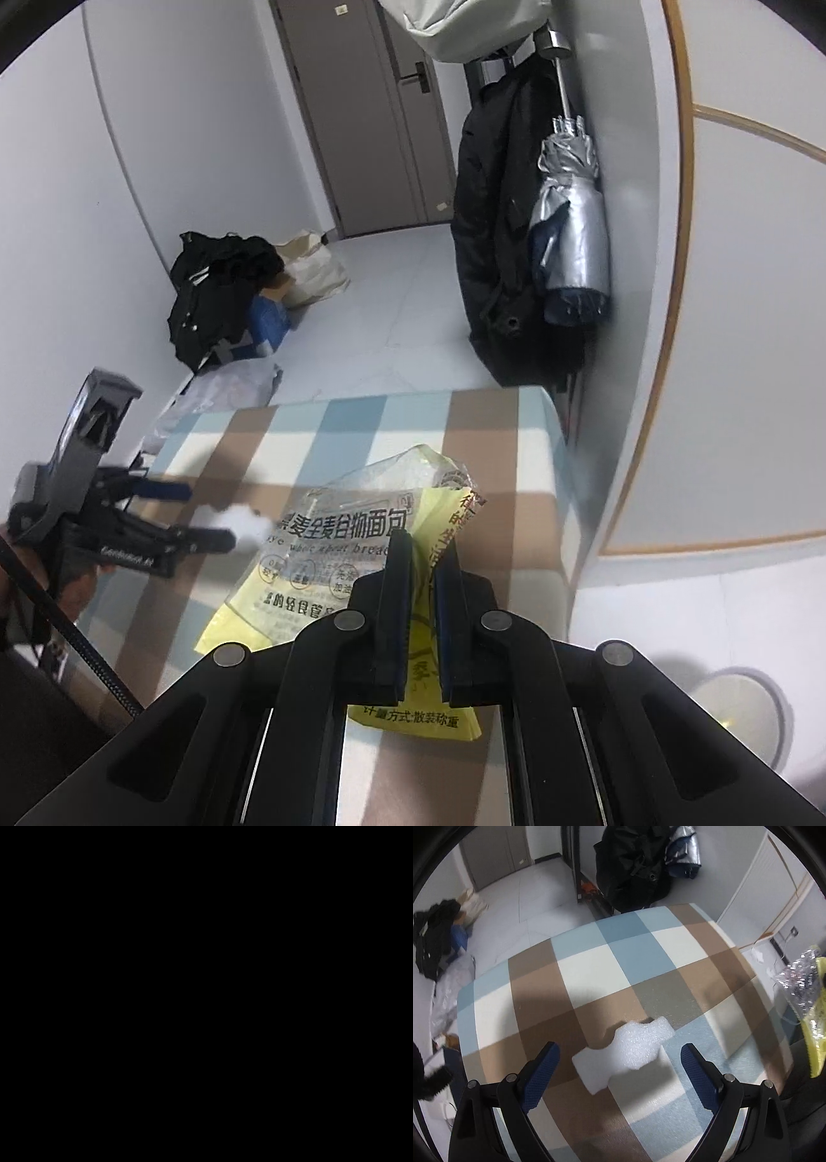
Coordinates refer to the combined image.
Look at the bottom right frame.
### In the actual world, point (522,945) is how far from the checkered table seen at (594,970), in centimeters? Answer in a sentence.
The actual distance between point (522,945) and the checkered table seen at (594,970) is close to 76.8 cm.

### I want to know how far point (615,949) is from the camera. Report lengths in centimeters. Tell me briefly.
The distance between the lens and point (615,949) is 18.2 cm.

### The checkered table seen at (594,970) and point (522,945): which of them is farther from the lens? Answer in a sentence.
Between the checkered table seen at (594,970) and point (522,945), the one lying at greater depth is point (522,945).

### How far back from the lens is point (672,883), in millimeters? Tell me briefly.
Looking through the camera, point (672,883) is about 346 mm away.

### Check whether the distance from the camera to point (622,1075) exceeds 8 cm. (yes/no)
Yes

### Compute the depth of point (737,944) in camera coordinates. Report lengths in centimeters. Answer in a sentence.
From the viewpoint of this photo, point (737,944) is 57.9 cm away.

